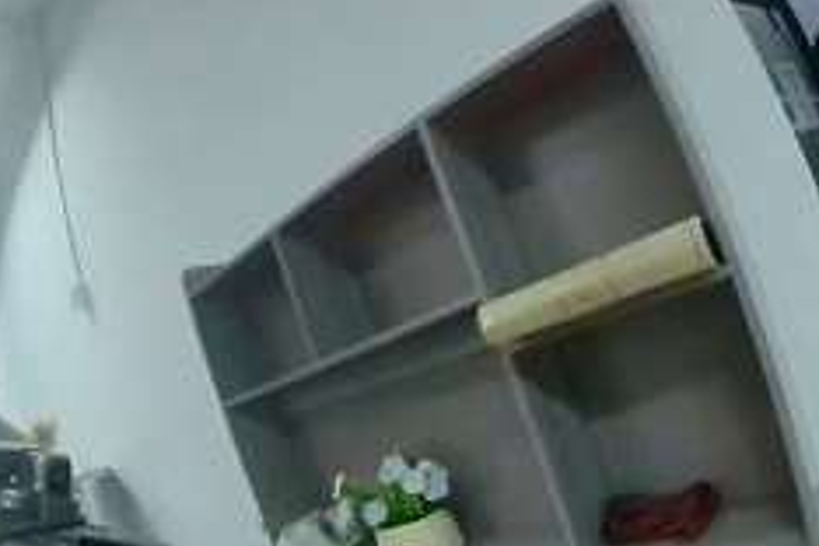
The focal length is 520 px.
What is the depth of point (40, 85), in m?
1.613
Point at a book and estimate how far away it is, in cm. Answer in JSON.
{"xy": [603, 281], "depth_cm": 45.1}
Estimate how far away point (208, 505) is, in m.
1.330
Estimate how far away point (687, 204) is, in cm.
56.5
